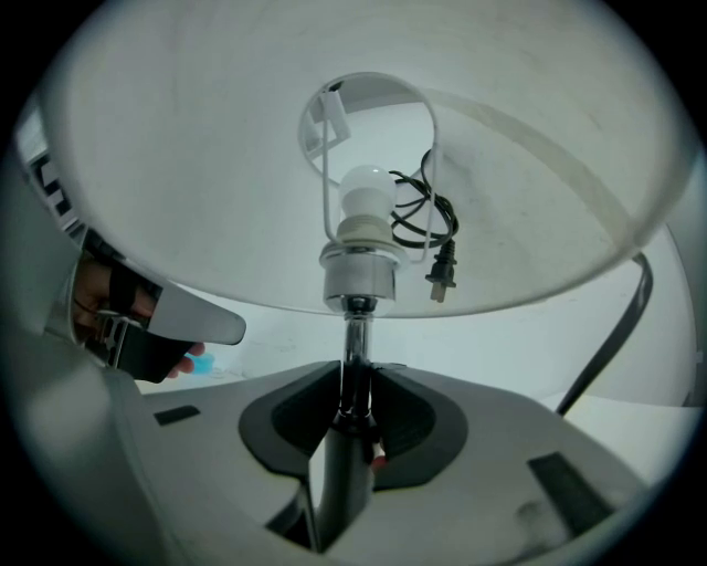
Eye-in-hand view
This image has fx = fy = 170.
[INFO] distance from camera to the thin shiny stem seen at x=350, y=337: 99 millimetres.
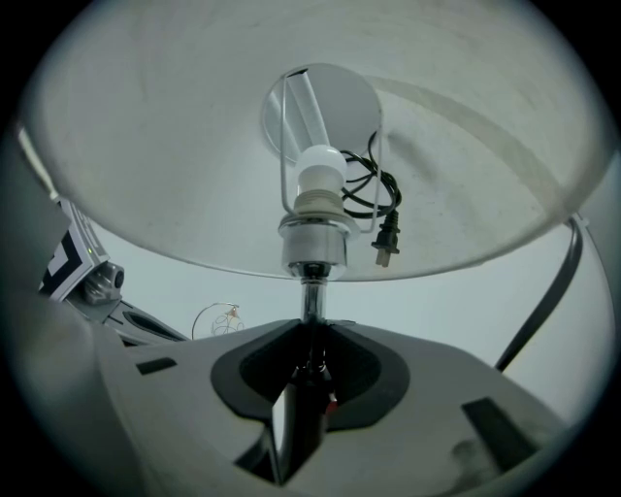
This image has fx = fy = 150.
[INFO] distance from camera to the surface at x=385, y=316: 582 millimetres.
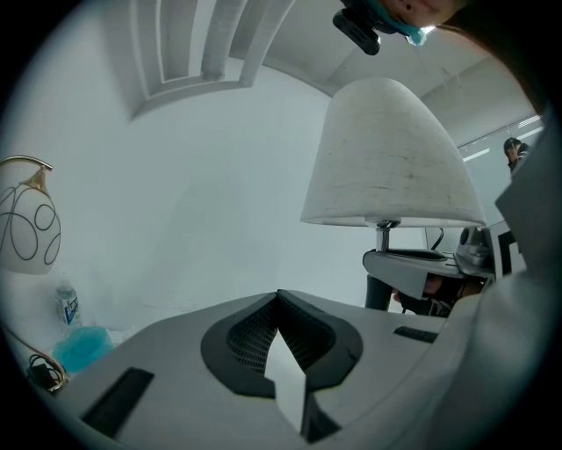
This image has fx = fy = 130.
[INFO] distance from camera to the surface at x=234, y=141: 437 millimetres.
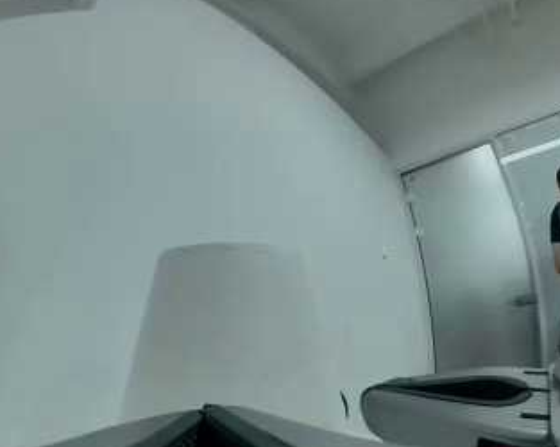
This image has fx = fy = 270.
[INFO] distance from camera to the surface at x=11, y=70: 379 millimetres.
